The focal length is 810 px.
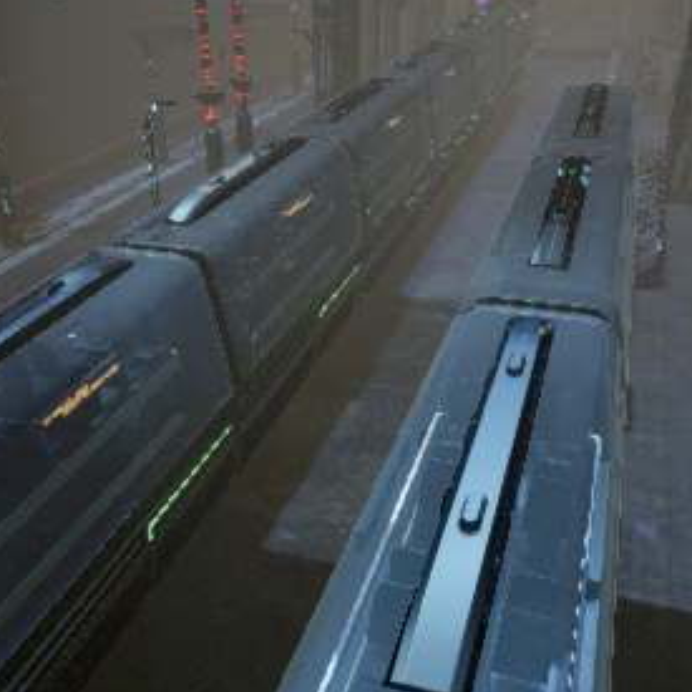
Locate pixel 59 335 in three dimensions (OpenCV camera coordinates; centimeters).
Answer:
(-791, -21, 2189)

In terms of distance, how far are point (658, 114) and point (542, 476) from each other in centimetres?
4048

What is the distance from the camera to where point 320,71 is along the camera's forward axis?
108 feet

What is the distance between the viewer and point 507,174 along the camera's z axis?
38.9 m

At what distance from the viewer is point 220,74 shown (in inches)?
2053

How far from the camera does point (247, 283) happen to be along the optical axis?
1670 cm

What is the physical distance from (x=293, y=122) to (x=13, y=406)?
1388 inches

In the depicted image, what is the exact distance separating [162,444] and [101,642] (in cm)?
324

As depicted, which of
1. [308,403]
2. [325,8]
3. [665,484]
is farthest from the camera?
[325,8]

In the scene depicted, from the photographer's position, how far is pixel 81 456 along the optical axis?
428 inches

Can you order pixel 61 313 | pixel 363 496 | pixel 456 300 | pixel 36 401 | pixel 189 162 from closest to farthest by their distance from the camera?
pixel 61 313
pixel 36 401
pixel 363 496
pixel 456 300
pixel 189 162

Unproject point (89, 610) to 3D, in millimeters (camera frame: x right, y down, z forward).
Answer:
(-3670, 3790, 11030)

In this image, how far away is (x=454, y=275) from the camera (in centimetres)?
2819

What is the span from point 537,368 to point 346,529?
26.6ft

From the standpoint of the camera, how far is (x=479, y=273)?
93.1 ft

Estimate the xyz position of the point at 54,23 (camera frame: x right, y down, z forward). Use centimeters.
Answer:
(-1280, -1387, 3597)

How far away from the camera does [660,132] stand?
41026 millimetres

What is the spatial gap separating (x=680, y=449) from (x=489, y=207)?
19420mm

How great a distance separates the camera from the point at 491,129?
46916 millimetres

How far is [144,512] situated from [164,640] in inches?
113

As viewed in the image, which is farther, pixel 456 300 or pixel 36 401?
pixel 456 300

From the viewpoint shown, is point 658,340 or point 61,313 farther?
point 658,340

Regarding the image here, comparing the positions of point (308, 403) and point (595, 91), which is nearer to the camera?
point (308, 403)
